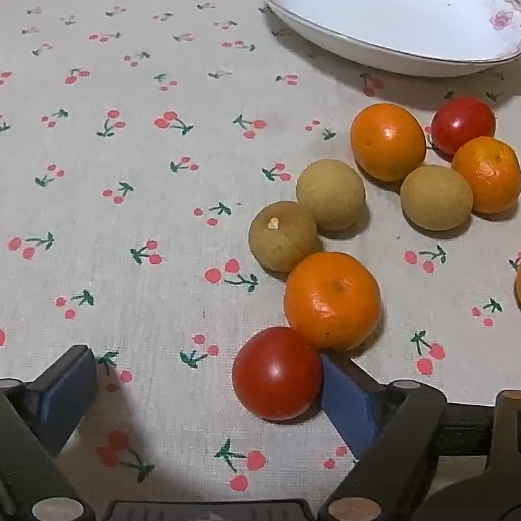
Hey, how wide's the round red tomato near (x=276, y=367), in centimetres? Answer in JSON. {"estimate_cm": 3}
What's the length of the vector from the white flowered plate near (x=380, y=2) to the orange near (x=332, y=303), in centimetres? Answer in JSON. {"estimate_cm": 26}
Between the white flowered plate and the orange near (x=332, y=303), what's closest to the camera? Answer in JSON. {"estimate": "orange"}
